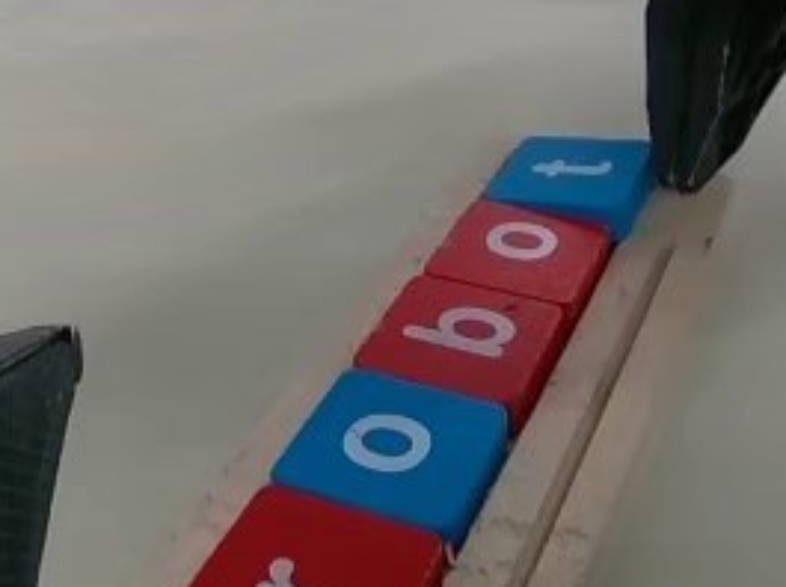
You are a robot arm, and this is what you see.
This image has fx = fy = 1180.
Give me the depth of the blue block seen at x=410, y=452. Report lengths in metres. 0.193 metres
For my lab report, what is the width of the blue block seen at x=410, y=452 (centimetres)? 3.2 centimetres
